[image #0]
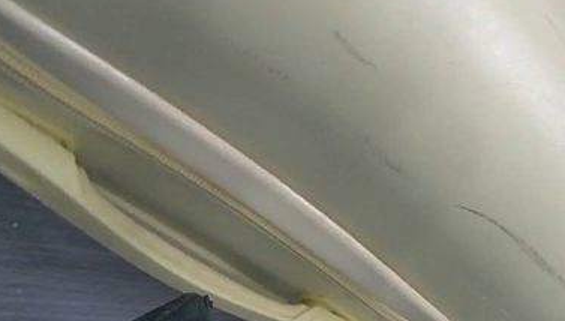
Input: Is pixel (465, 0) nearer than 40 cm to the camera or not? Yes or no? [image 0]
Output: Yes.
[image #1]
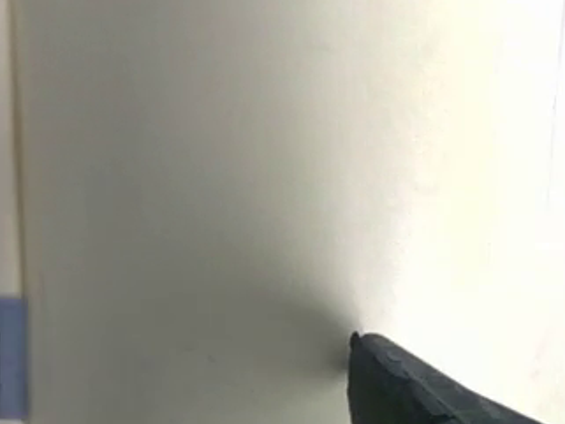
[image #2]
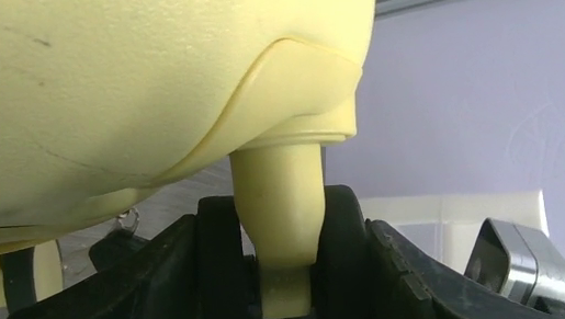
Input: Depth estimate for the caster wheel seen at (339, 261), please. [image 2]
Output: 12.0 cm.
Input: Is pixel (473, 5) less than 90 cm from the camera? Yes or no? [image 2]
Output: Yes.
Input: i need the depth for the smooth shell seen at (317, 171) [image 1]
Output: 15.0 cm.
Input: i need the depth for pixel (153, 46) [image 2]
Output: 7.6 cm.
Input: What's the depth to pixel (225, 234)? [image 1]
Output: 14.7 cm.
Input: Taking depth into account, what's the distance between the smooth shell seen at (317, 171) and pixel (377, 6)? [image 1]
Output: 3.5 cm.
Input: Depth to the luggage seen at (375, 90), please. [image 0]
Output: 17.8 cm.
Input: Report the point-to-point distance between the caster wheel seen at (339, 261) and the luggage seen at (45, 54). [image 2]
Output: 8.2 cm.
